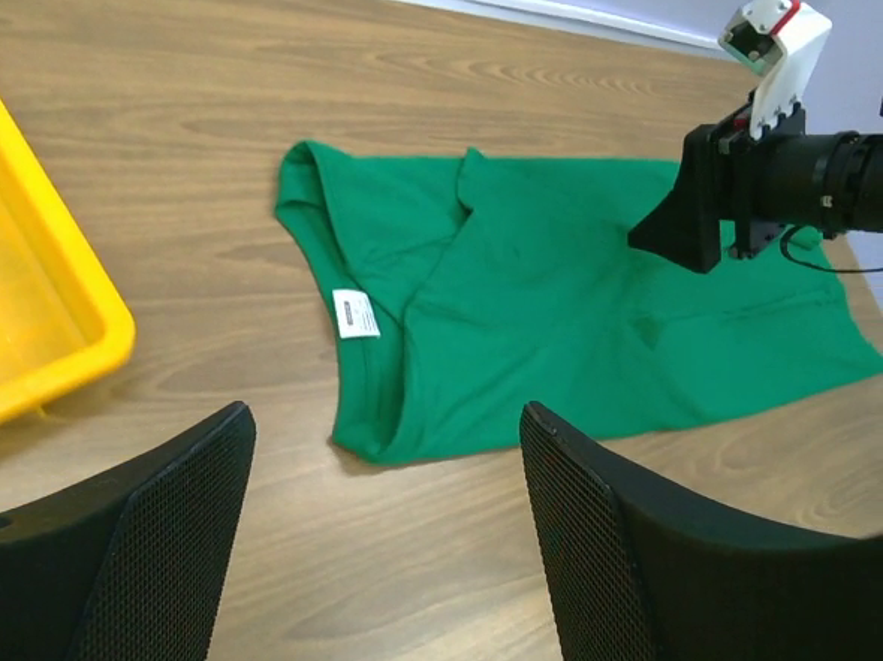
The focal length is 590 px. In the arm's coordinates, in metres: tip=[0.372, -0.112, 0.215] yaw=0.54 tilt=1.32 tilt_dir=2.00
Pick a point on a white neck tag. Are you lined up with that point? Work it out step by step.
White neck tag: at (356, 313)
Going straight down, the gripper lands at: (246, 506)
Error right in the picture ≈ 0.055 m
Error up in the picture ≈ 0.123 m
Picture right, in the arm's axes = (cos(yaw), sin(yaw)) = (cos(0.54), sin(0.54)) = (0.858, 0.514)
Picture up, in the arm's axes = (-sin(yaw), cos(yaw)) = (-0.514, 0.858)
Move = error right * picture right + error up * picture up = 0.055 * (0.858, 0.514) + 0.123 * (-0.514, 0.858) = (-0.016, 0.134) m
New position = tip + move = (0.372, -0.112) + (-0.016, 0.134) = (0.356, 0.022) m
Length of the move = sqrt((-0.016)^2 + 0.134^2) = 0.135 m
Lined up (within 0.02 m)? 0.135 >= 0.02, so no
